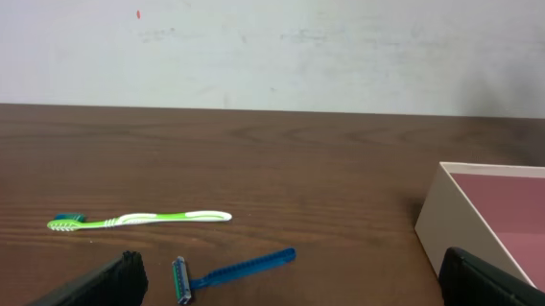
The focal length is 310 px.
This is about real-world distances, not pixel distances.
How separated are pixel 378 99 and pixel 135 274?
1.991ft

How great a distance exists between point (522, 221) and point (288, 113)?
15.96 inches

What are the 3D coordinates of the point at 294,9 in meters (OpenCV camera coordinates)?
(0.037, -0.245, 0.529)

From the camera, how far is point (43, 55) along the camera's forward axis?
1.843 feet

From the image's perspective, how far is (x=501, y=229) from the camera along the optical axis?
34.6 centimetres

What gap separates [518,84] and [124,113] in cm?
77.7

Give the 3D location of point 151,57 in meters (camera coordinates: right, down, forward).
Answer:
(-0.217, -0.172, 0.567)

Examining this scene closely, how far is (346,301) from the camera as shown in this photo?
0.271 metres

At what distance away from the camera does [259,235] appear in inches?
13.21

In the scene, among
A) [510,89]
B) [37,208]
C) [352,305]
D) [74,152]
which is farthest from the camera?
[510,89]

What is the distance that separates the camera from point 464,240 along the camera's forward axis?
0.248 metres

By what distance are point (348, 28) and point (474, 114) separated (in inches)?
13.36

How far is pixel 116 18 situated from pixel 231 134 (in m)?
0.275

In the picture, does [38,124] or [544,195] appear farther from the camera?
[38,124]

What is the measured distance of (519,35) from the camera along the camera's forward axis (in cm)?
55.7

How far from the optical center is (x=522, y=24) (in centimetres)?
54.7

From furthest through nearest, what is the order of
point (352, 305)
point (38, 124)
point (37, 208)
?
1. point (38, 124)
2. point (37, 208)
3. point (352, 305)

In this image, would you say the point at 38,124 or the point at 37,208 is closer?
the point at 37,208

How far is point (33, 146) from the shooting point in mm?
473

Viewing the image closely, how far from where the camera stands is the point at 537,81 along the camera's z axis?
605 millimetres

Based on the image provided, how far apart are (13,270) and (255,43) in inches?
17.80

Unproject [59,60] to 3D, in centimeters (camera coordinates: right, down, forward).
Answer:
(-37.8, -16.4, 56.7)

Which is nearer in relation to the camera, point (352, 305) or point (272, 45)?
point (352, 305)
